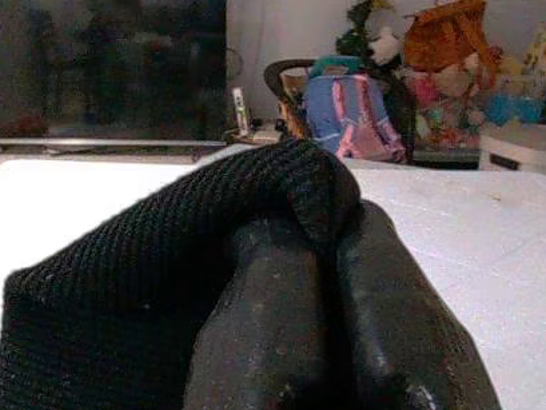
Tell me the distance between the camera and the point at [223, 295]. Use cm. Number only.
7.8
Quick check: how far is the point at [358, 247] from the point at [208, 322] in cm? Number only.
2.5
How far into the scene is the point at [318, 200], counting from the camera in cm? Number only.
8.5
What depth does the camera see the point at [187, 195] at in cm? Number only.
9.0
